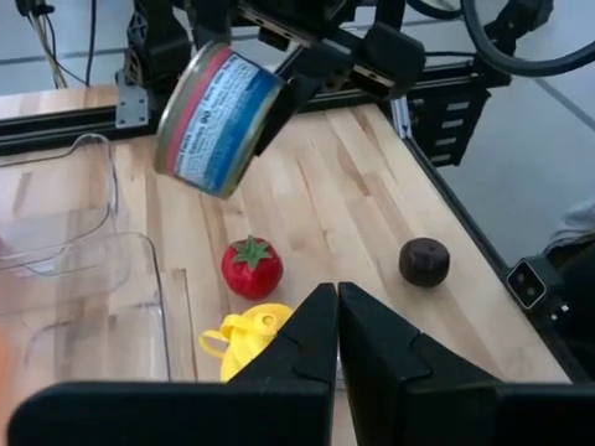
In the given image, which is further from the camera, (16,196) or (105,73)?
(105,73)

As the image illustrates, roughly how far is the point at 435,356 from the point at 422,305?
1.351 ft

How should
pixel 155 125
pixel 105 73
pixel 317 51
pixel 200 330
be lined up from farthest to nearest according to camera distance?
pixel 105 73, pixel 155 125, pixel 200 330, pixel 317 51

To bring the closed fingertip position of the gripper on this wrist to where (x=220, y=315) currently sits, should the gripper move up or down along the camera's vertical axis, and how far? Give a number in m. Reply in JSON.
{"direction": "down", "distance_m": 0.082}

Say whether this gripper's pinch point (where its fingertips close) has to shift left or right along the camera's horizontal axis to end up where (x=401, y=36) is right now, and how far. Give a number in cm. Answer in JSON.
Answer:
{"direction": "right", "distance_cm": 5.1}

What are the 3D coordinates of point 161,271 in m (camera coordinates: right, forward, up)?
(-0.162, 0.479, -0.059)

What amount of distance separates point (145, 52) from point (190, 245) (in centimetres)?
28.1

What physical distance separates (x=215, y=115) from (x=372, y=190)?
1.329 ft

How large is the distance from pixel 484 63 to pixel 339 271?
559 millimetres

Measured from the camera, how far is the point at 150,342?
0.420 metres

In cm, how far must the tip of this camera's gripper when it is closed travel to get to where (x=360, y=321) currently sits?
2.7

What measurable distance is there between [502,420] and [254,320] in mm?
202

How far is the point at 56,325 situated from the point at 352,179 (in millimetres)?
416

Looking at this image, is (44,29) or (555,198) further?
(555,198)

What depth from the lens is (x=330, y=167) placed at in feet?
1.997

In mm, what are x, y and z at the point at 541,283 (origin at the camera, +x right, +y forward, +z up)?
(256, 416, -63)

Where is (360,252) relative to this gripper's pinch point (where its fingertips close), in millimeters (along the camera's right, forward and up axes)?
(67, 394, -17)

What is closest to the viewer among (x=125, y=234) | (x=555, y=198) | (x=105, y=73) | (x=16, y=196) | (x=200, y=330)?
(x=200, y=330)

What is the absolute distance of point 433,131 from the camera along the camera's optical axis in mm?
808

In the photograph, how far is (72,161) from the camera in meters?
0.607

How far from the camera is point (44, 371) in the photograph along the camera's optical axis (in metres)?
0.398

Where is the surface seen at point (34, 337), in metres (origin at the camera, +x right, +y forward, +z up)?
(-0.278, 0.421, -0.121)

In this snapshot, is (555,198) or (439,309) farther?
(555,198)

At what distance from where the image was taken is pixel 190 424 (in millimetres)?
36

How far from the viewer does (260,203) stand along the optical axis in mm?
556

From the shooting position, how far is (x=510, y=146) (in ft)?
6.281

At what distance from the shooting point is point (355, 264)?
0.490m
